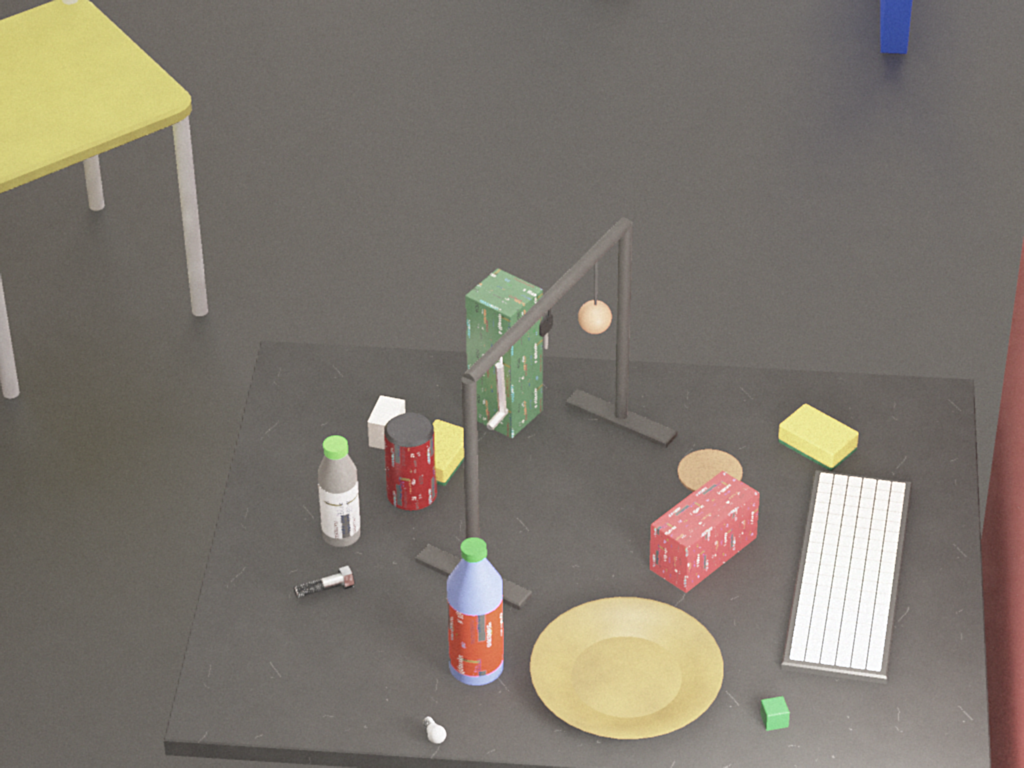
Along the viewing direction, how far away is the plate located at (626, 667) in m?
About 3.55 m

What is the distance between the spot at (687, 355) and the ball located at (594, 317), measured point to point in m?
About 1.37 m

Find the distance between the ball located at (594, 317) and the camera. Report lengths in m.
About 3.68 m

